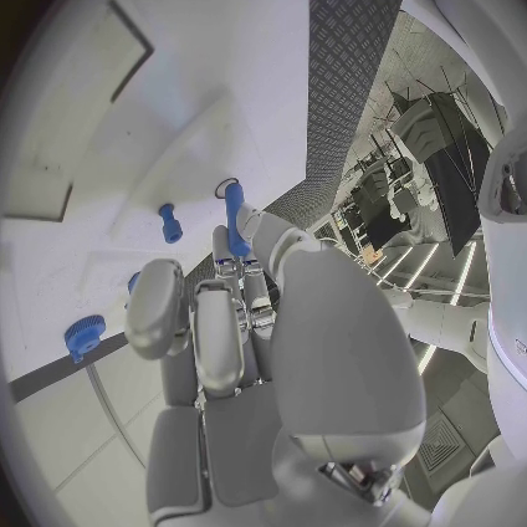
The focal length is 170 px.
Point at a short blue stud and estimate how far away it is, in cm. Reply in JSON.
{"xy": [169, 223], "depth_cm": 8.8}
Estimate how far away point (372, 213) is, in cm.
279.3
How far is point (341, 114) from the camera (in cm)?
12.6
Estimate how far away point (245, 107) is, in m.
0.072
